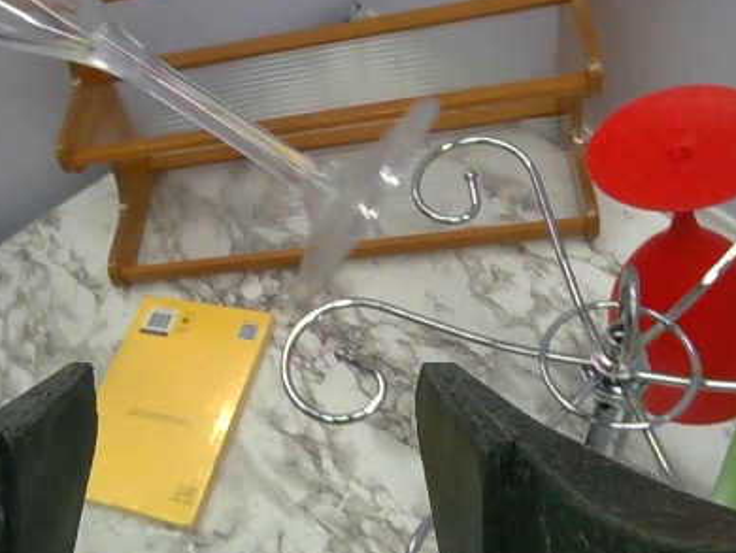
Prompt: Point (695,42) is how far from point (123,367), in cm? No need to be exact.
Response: Roughly 59 cm.

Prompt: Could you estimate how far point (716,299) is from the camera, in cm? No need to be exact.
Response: Roughly 37 cm.

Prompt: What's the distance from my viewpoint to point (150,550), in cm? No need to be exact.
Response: Roughly 61 cm.

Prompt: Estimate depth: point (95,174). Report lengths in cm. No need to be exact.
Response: Roughly 94 cm.

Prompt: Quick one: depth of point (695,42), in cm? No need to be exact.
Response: Roughly 64 cm.

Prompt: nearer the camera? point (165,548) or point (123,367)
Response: Point (165,548).

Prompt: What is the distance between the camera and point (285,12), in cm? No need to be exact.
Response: Roughly 99 cm.

